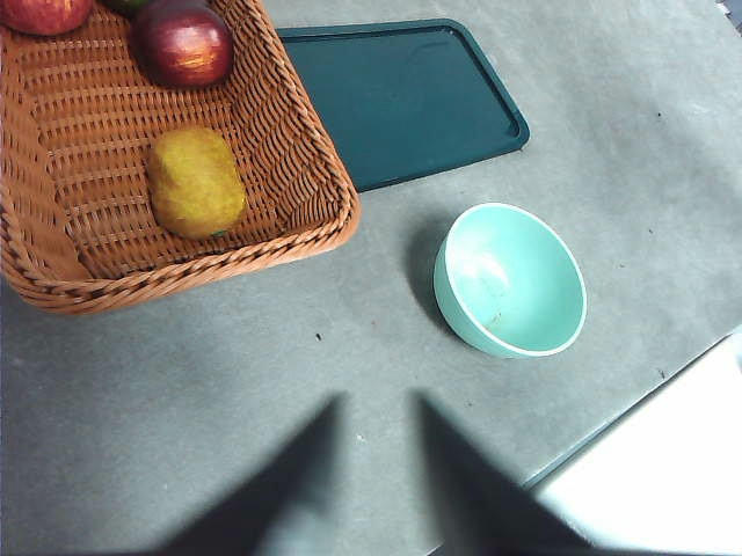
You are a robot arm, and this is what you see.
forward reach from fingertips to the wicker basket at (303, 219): 24.5 cm
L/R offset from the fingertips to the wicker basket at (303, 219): left by 5.3 cm
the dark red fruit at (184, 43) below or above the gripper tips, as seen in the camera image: above
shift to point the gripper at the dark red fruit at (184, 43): left by 12.6 cm, up by 9.4 cm
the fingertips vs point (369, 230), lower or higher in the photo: lower
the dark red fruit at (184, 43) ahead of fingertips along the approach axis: 26.6 cm
